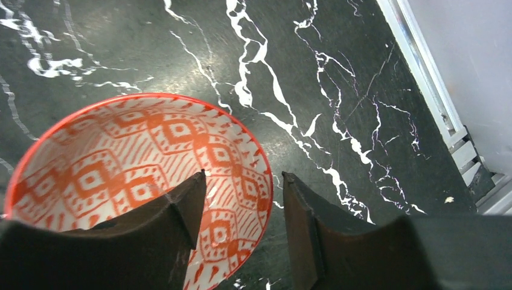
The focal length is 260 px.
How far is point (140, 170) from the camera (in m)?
0.161
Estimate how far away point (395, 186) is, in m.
0.252
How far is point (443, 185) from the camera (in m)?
0.265
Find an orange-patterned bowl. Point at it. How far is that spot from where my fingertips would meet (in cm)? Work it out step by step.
Where the fingertips would meet: at (242, 178), depth ≈ 14.9 cm
Orange-patterned bowl: at (125, 148), depth ≈ 14.8 cm
Forward = object depth - fingertip depth = 14.8 - 14.9 = -0.1 cm
Right of the fingertips ≈ -6.6 cm
Down from the fingertips ≈ -1.7 cm
Straight-line distance = √(forward² + right² + down²) = √((-0.1)² + (-6.6)² + (-1.7)²) = 6.8 cm
